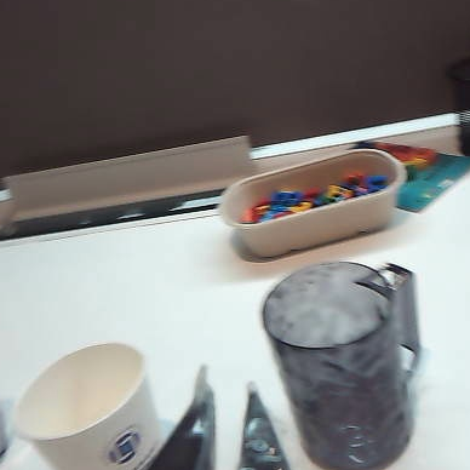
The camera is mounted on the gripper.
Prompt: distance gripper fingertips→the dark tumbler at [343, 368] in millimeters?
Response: 200

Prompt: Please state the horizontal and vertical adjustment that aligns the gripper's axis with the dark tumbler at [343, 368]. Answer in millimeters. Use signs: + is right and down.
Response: [39, 147]

